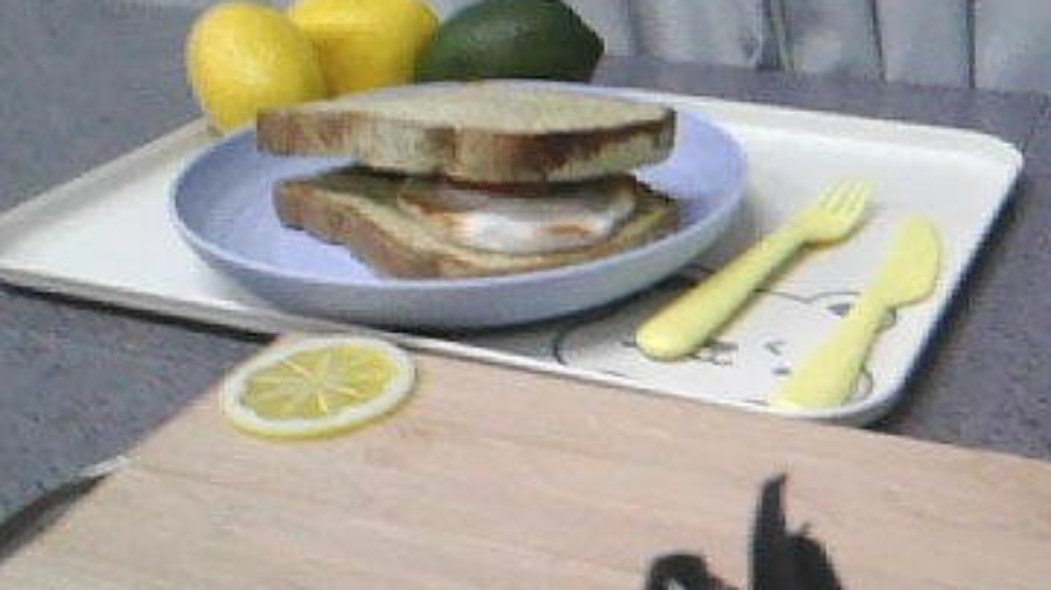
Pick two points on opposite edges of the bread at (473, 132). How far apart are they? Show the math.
Physical size: about 16.3 cm
Opposite edges: (258, 132), (672, 132)
Size in pixels = 672 - 258 = 414 px
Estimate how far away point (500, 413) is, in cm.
44.0
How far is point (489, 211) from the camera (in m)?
0.52
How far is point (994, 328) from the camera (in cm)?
52.0
